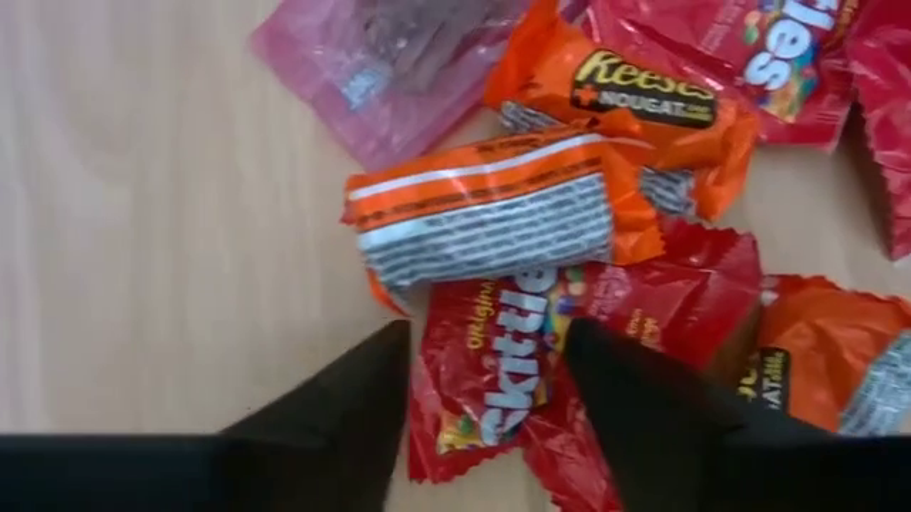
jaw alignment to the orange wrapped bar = left 0.4 cm / up 3.7 cm
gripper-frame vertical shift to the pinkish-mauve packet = up 6.4 cm
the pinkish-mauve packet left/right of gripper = left
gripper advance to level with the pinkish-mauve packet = 1.6 cm
